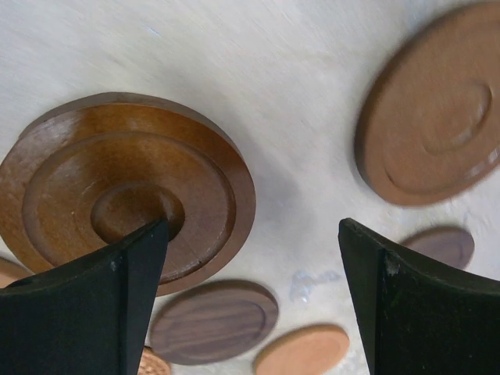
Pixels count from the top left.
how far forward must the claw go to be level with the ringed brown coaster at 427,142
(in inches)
Approx. 1.5 in.
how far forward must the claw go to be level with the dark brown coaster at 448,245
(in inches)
Approx. 1.2 in.
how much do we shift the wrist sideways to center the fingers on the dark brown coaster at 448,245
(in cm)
14.7 cm right or so.
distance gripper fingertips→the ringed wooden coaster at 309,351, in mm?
Around 180 mm to the ringed wooden coaster at 309,351.
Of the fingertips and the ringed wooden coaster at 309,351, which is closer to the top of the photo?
The fingertips are nearer the top of the photo than the ringed wooden coaster at 309,351.
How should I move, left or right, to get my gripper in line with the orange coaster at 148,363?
I'm going with left.
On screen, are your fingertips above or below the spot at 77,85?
The fingertips appear below the spot at 77,85 in the shot.
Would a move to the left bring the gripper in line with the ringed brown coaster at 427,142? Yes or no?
no
